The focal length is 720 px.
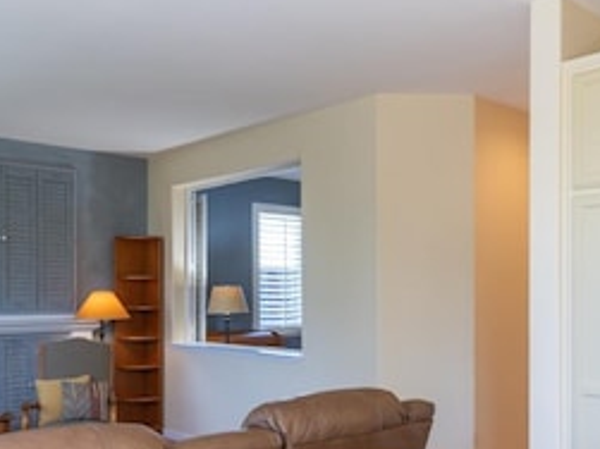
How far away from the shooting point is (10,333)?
645 cm

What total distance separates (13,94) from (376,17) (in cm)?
280

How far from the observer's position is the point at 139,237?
7.10 m

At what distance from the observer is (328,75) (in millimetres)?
4446

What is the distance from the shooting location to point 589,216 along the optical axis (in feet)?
9.10

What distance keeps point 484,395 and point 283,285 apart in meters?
3.50

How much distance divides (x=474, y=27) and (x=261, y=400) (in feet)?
11.3

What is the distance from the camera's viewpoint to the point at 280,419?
7.60ft

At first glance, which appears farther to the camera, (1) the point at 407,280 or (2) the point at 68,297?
(2) the point at 68,297

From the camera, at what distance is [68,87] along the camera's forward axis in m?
4.99

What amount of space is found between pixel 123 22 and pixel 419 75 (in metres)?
1.63

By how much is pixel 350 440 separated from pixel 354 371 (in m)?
2.37

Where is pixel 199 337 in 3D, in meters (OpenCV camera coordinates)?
(-0.87, 1.06, 6.88)

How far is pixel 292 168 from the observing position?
19.0ft

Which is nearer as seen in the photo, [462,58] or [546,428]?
[546,428]

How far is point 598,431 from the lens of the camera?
2.66 meters

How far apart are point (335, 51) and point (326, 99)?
1.00 metres

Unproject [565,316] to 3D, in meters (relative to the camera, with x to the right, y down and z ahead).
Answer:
(1.10, 0.38, 2.83)

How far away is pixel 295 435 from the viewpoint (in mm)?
2283

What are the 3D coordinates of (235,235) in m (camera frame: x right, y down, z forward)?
(-0.60, 0.13, 7.62)

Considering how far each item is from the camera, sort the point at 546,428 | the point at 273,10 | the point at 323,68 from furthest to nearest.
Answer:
the point at 323,68 > the point at 273,10 > the point at 546,428

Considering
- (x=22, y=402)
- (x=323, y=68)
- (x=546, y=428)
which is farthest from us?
(x=22, y=402)
